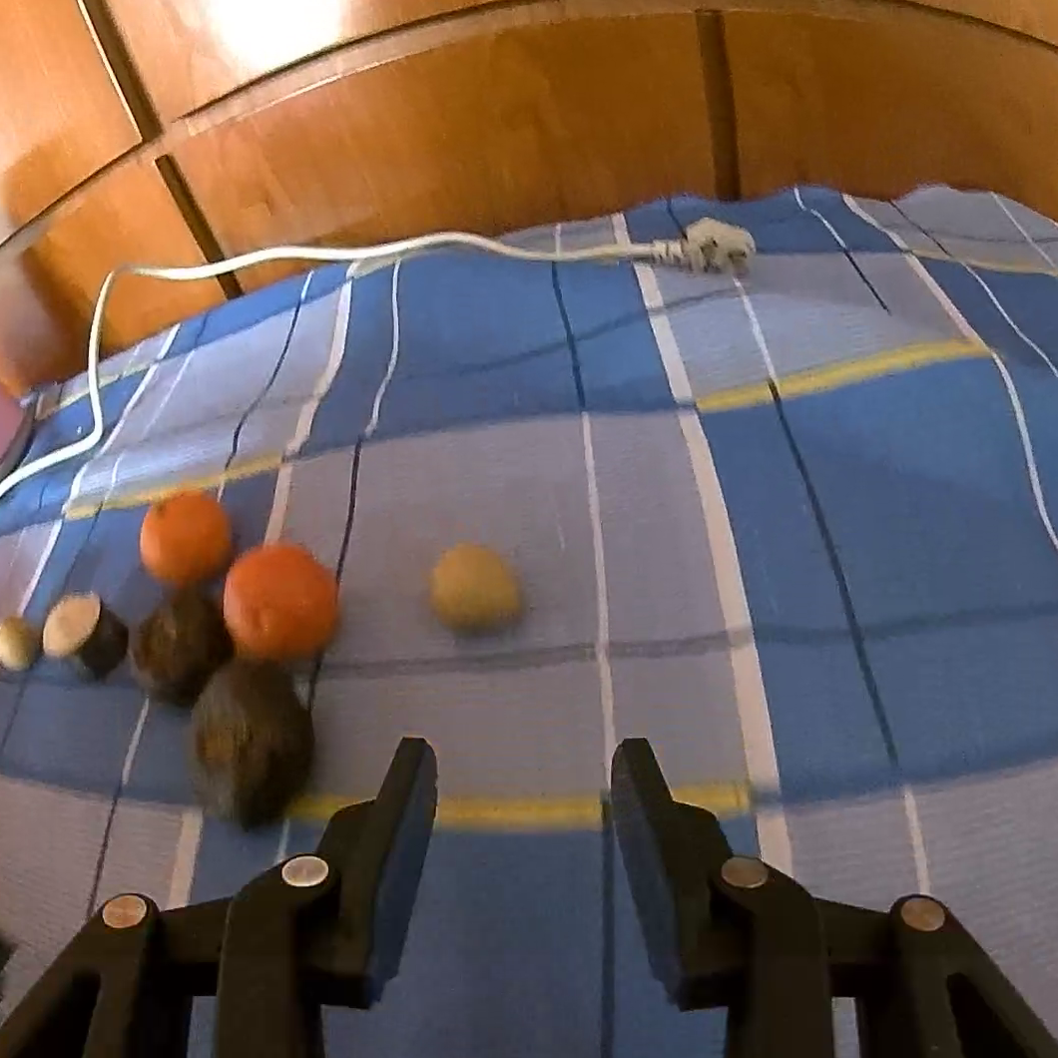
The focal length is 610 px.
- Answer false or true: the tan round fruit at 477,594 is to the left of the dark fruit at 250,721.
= false
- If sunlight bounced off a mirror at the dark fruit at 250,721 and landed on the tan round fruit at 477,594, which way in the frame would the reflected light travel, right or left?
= right
